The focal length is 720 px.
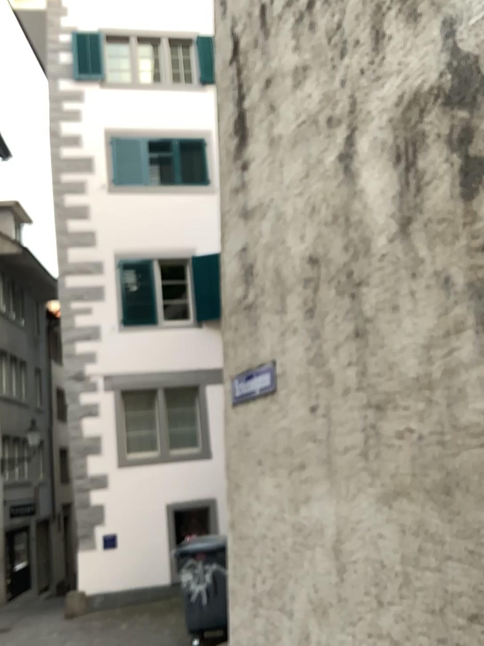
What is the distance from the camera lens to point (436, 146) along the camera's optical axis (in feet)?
11.3

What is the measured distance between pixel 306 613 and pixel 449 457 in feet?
6.02

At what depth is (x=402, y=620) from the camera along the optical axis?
3.55 m

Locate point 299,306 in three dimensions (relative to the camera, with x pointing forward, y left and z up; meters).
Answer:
(4.88, -0.39, 0.11)

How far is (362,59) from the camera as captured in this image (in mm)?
4161

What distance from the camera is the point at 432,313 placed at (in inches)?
135

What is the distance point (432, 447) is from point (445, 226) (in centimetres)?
104

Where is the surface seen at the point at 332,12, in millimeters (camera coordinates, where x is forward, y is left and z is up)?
(4619, -581, 1980)

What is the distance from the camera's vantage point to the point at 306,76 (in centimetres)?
498

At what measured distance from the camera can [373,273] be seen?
3.95 metres

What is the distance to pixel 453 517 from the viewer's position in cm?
324

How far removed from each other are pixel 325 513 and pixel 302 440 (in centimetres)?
55

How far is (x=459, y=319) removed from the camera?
3237 millimetres

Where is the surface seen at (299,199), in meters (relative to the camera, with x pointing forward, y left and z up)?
(4.96, -0.40, 0.85)

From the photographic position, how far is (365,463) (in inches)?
156
